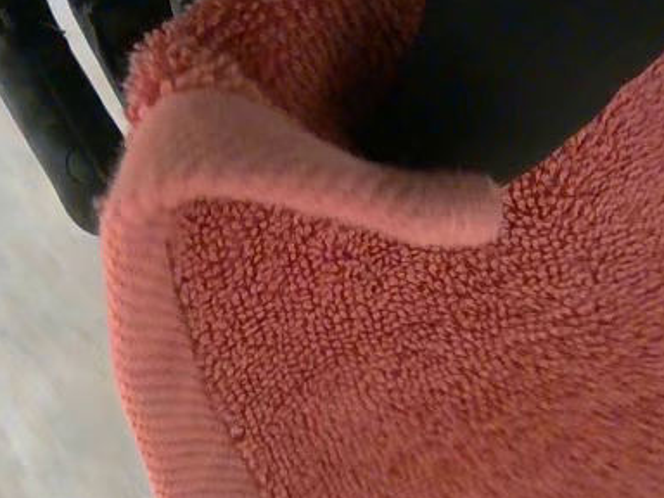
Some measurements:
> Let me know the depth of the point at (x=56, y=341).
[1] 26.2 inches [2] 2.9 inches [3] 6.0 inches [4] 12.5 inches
1
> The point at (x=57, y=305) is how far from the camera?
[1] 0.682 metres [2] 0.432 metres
1
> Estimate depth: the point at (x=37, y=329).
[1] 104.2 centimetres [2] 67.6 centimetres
2
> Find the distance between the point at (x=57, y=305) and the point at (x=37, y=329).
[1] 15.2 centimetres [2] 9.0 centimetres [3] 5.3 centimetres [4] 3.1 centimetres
4
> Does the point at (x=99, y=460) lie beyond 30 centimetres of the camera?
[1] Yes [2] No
1
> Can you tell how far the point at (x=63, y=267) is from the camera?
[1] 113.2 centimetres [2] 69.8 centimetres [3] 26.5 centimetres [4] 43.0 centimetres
2
